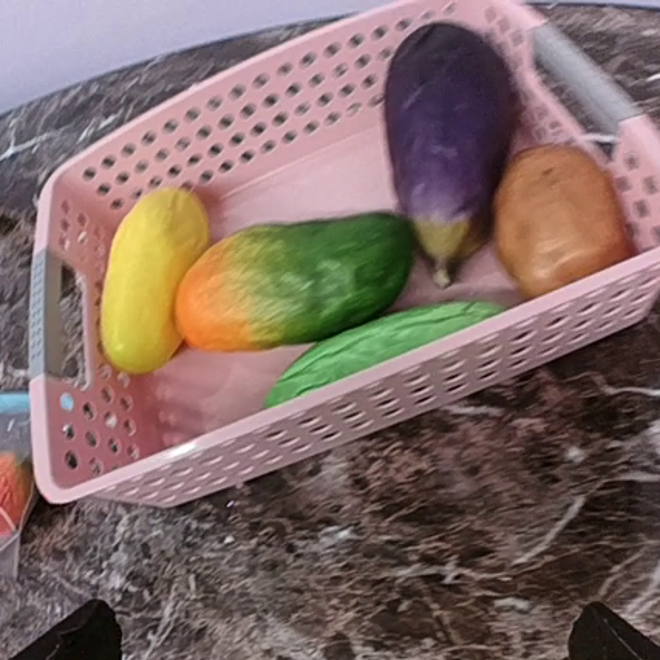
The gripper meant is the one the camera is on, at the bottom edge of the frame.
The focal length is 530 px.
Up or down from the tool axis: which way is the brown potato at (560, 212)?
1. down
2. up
2.
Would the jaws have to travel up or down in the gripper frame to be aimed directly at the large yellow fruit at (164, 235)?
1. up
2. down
1.
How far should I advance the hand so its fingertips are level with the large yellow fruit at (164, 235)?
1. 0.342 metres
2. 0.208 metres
2.
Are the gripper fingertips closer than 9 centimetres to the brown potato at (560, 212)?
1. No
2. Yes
1.
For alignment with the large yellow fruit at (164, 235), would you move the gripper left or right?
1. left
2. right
1.
